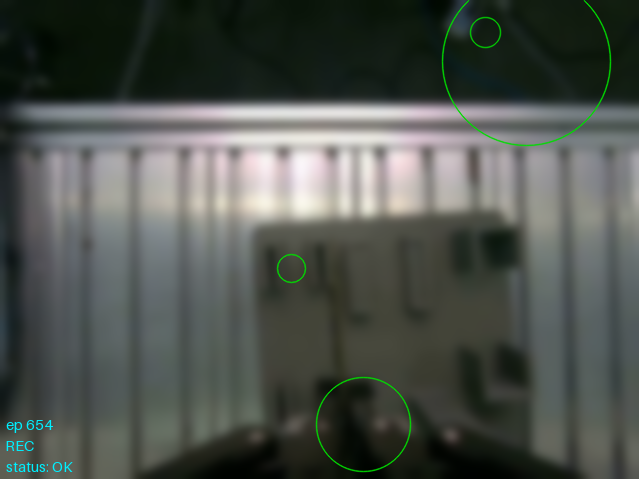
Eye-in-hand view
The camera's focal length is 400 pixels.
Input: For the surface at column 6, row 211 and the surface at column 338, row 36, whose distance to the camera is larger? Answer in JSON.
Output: {"result": "surface at column 338, row 36"}
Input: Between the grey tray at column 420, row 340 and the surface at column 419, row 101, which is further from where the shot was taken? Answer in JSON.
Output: {"result": "surface at column 419, row 101"}
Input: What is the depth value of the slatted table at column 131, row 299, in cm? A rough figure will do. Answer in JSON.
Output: {"result_cm": 32}
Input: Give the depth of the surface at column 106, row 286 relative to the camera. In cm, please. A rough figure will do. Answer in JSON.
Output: {"result_cm": 31}
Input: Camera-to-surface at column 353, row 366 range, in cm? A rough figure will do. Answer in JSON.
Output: {"result_cm": 31}
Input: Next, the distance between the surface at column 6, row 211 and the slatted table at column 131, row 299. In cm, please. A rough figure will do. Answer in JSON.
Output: {"result_cm": 12}
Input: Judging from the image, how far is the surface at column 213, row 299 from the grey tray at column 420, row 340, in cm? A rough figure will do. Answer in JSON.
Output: {"result_cm": 17}
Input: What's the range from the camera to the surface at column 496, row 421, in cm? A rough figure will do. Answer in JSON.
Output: {"result_cm": 32}
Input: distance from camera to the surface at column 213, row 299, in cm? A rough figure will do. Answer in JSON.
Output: {"result_cm": 32}
